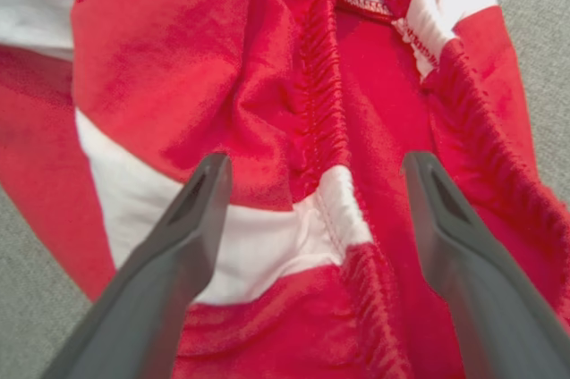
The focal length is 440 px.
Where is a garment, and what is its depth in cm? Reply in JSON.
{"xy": [193, 15], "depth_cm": 11.5}
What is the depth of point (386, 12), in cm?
16.4
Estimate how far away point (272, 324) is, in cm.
11.0
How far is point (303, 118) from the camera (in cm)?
13.2
